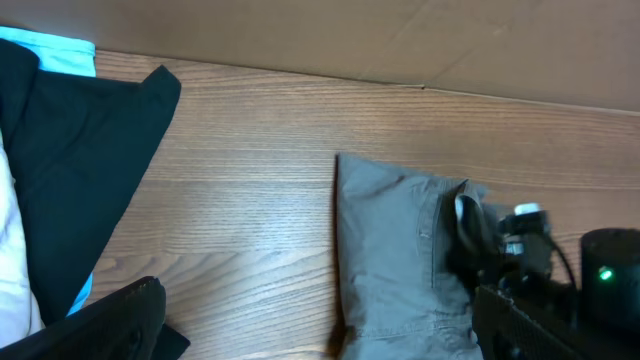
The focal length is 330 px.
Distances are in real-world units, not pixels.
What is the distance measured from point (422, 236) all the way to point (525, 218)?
13.2 cm

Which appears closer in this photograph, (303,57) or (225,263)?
(225,263)

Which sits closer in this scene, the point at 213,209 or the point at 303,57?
the point at 213,209

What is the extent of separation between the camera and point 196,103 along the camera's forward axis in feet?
1.40

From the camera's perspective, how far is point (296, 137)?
462 millimetres

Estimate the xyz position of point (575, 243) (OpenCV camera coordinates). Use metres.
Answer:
(0.469, 0.115, 0.593)

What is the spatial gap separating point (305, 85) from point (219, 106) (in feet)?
0.43

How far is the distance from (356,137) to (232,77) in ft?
0.65

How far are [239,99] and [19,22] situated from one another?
0.24 metres

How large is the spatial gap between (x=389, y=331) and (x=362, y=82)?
0.36 meters

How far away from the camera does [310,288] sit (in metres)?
0.42

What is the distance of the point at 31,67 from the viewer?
1.158 ft

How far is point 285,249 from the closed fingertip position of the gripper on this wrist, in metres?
0.34

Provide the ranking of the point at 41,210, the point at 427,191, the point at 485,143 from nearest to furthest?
the point at 41,210, the point at 427,191, the point at 485,143

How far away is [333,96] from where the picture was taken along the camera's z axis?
19.48 inches

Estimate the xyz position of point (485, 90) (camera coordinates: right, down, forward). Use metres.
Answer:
(0.301, -0.166, 0.592)

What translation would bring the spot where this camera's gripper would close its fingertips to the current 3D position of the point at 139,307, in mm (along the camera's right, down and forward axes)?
(-46, -1, -13)

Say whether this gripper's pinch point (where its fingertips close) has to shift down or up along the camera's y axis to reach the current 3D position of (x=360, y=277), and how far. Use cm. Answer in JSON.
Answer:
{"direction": "down", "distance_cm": 8.2}

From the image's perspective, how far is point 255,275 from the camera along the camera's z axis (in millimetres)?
406

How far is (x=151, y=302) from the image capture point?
89 millimetres

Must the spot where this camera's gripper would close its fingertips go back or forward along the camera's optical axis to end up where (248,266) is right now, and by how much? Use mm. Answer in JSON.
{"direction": "forward", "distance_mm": 310}

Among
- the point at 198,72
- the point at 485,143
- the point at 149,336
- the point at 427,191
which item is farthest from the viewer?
the point at 485,143

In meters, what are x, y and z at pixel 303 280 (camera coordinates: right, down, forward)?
(-0.023, 0.130, 0.423)

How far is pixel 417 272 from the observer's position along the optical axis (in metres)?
0.42

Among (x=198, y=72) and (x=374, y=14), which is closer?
(x=374, y=14)

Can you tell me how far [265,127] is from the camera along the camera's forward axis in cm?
45.0

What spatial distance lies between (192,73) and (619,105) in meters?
0.87
